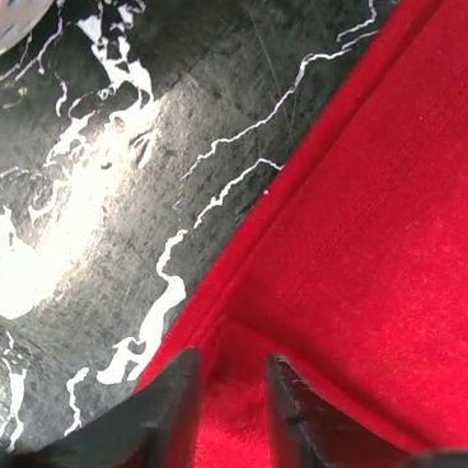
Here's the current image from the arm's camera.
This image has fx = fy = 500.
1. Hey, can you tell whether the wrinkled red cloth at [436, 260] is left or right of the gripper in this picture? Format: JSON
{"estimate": "right"}
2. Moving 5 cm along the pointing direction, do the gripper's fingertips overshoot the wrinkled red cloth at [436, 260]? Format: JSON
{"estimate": true}
